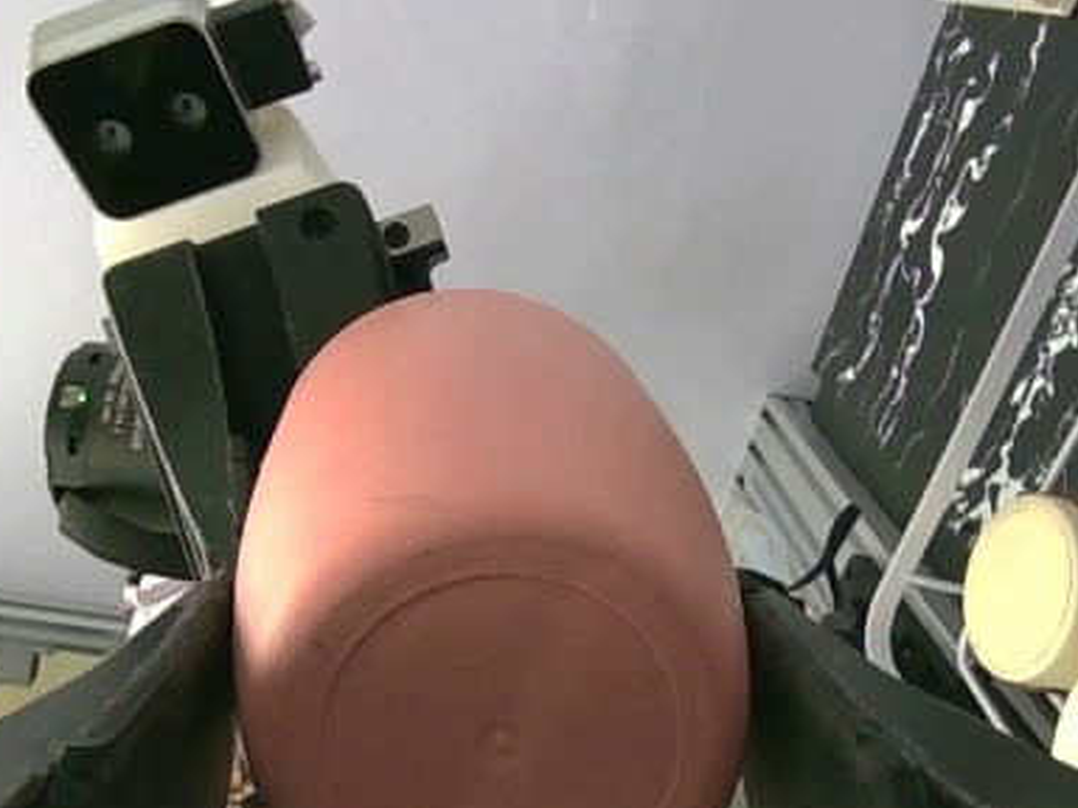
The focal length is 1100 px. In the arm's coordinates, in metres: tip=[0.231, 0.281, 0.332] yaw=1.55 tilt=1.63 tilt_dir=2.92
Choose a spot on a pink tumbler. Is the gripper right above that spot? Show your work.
Pink tumbler: pixel (492, 618)
Going straight down, the gripper lands: right of the picture
Gap right in the picture ~ 0.028 m, ignoring height (the point only appears left of the landing spot because of the viewpoint)
Gap up in the picture ~ -0.030 m
Picture right, in the arm's axes = (cos(yaw), sin(yaw)) = (cos(1.55), sin(1.55)) = (0.021, 1.000)
Picture up, in the arm's axes = (-sin(yaw), cos(yaw)) = (-1.000, 0.021)
Move = gap right * picture right + gap up * picture up = 0.028 * (0.021, 1.000) + (-0.030) * (-1.000, 0.021) = (0.031, 0.027) m
New position = tip + move = (0.231, 0.281) + (0.031, 0.027) = (0.262, 0.308) m
Distance to move = sqrt(0.031**2 + 0.027**2) = 0.041 m
Lined up (within 0.02 m)? 0.041 >= 0.02, so no
